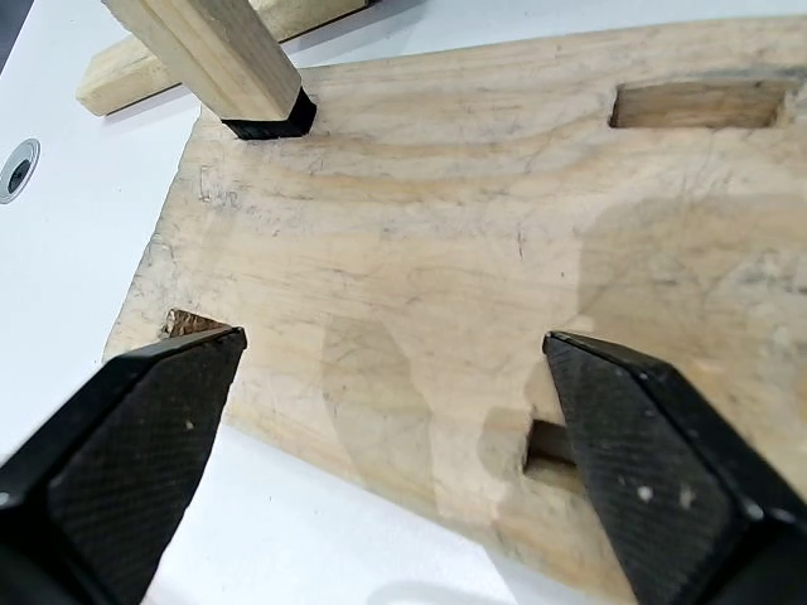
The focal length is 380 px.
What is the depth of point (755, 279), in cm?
8.5
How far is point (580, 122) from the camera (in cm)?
11.5
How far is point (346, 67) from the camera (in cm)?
15.8
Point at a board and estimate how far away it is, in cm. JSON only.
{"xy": [603, 185], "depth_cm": 10.9}
